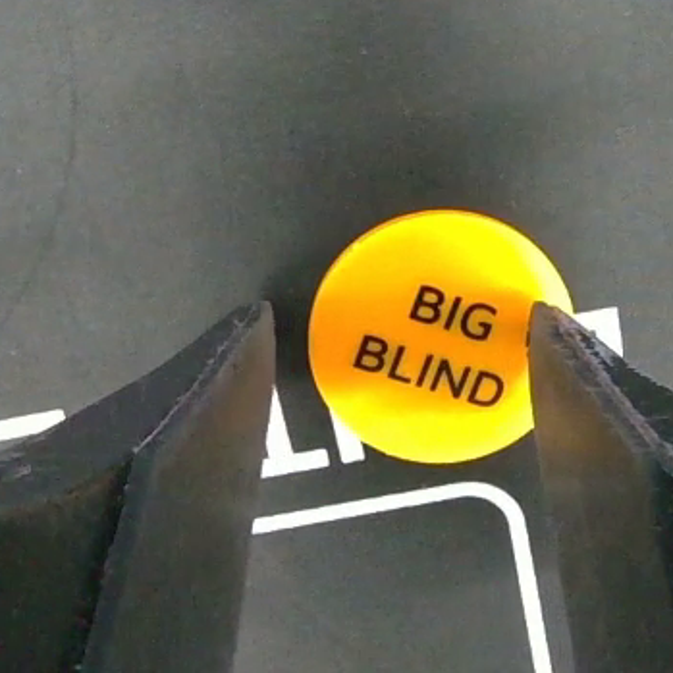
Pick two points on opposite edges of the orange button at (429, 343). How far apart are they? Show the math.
True size ≈ 4.8 cm
Edge pixels: (392, 456), (473, 212)
Size in the image = √((473 − 392)² + (456 − 212)²) = 257 px
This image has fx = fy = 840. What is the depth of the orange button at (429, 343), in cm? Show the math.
Distance = focal length × true size / size in the image = 840 × 4.8 / 257 = 15.7 cm
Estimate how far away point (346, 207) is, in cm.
14.9
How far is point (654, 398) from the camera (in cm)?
10.1
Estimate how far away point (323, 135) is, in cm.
14.6
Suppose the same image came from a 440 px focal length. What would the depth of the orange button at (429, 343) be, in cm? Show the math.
Distance = focal length × true size / size in the image = 440 × 4.8 / 257 = 8.2 cm
